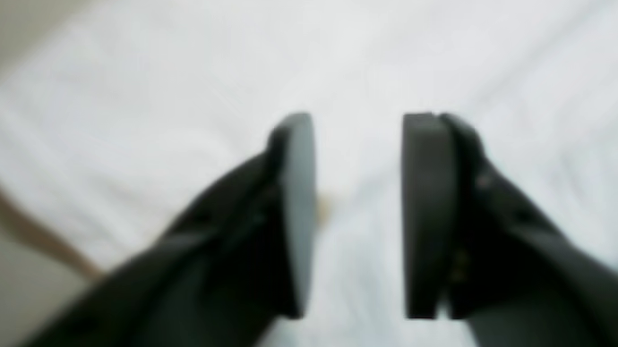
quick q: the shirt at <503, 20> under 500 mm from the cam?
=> yes
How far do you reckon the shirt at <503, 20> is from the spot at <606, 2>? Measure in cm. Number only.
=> 4.6
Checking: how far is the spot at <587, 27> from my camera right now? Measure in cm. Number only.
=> 19.2
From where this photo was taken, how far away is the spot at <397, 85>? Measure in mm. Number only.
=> 199
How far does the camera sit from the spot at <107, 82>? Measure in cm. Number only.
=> 20.8
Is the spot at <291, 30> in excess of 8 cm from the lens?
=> yes
